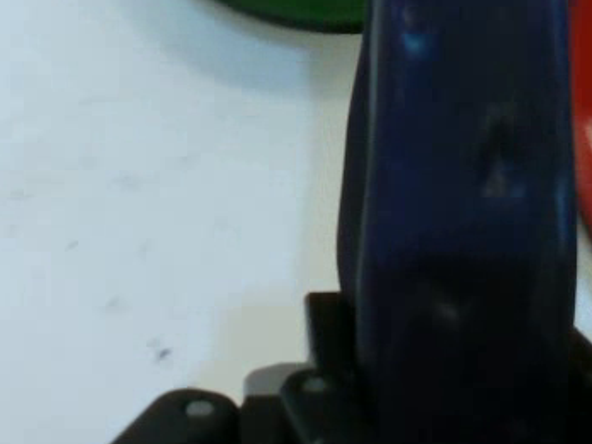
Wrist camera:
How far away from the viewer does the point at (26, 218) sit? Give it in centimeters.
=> approx. 44.6 cm
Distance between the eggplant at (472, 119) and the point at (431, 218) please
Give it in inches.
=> approx. 0.6 in
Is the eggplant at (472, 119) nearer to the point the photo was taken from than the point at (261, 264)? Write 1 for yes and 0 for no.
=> 1
